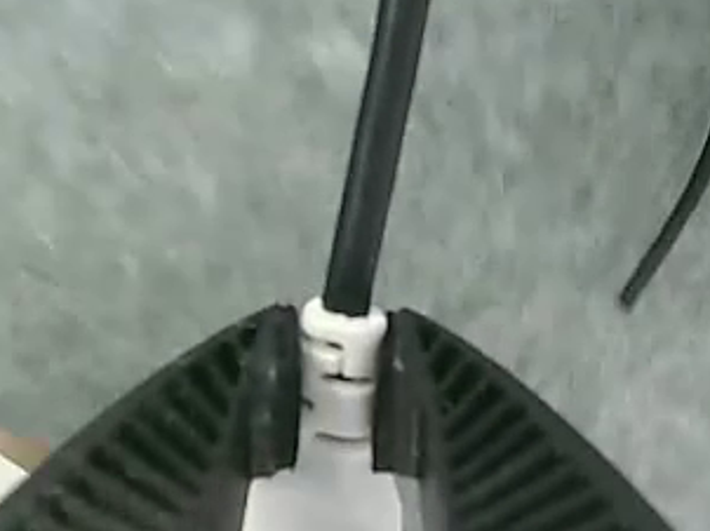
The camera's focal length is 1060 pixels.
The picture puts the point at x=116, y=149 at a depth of 21.5 cm.
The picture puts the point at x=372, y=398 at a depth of 13.2 cm.
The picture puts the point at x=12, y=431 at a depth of 23.3 cm.
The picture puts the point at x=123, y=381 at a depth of 23.3 cm.
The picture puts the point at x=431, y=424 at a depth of 11.4 cm.
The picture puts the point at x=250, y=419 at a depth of 11.7 cm.
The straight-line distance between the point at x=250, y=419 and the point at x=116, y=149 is 11.2 cm.
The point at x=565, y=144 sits 22.3 cm from the camera.
